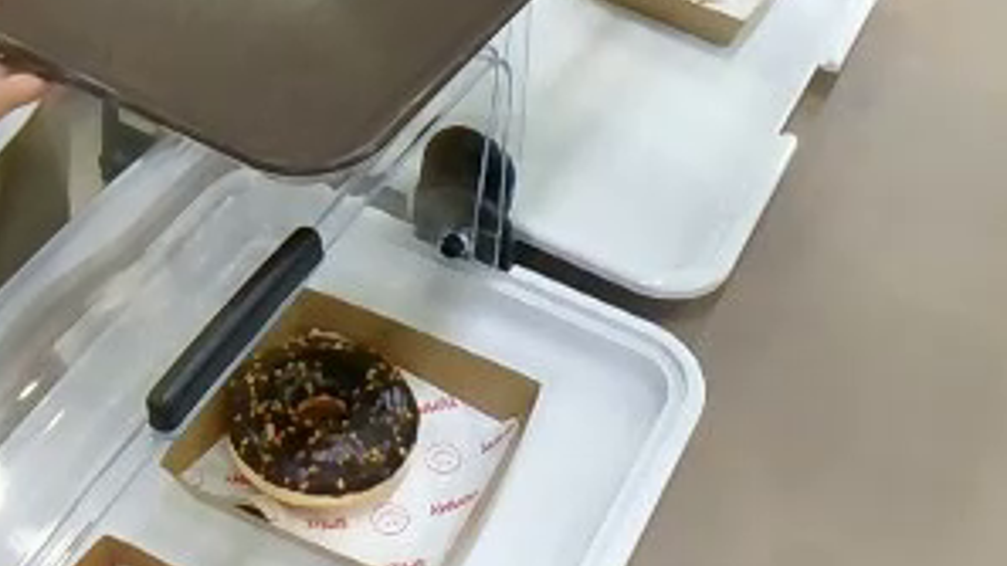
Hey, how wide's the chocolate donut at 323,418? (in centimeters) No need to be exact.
My estimate is 9 cm.
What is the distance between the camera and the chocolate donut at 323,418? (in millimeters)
That's 571 mm.
